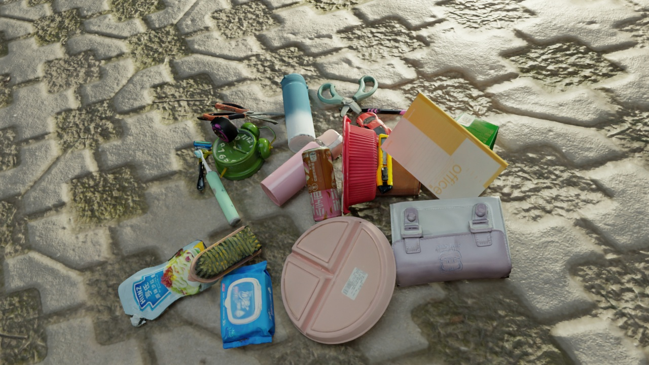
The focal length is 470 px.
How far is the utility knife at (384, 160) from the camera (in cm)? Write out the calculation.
Edge pixels: (385, 134), (384, 194)
True span parallel to the image plane ≈ 12.4 cm
Span in the image = √((385 − 384)² + (194 − 134)²) = 60 px
Depth = focal length × true span ÷ span in the image = 470 × 12.4 ÷ 60 = 97.1 cm
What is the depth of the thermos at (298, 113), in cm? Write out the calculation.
Edge pixels: (290, 73), (299, 150)
True span parallel to the image plane ≈ 18.2 cm
Span in the image = √((299 − 290)² + (150 − 73)²) = 78 px
Depth = focal length × true span ÷ span in the image = 470 × 18.2 ÷ 78 = 109.7 cm
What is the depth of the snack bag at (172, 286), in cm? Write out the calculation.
Edge pixels: (118, 294), (205, 247)
True span parallel to the image plane ≈ 19.4 cm
Span in the image = √((205 − 118)² + (294 − 247)²) = 99 px
Depth = focal length × true span ÷ span in the image = 470 × 19.4 ÷ 99 = 92.1 cm
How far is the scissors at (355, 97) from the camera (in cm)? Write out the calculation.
Edge pixels: (317, 96), (378, 85)
True span parallel to the image plane ≈ 14.8 cm
Span in the image = √((378 − 317)² + (96 − 85)²) = 62 px
Depth = focal length × true span ÷ span in the image = 470 × 14.8 ÷ 62 = 112.2 cm
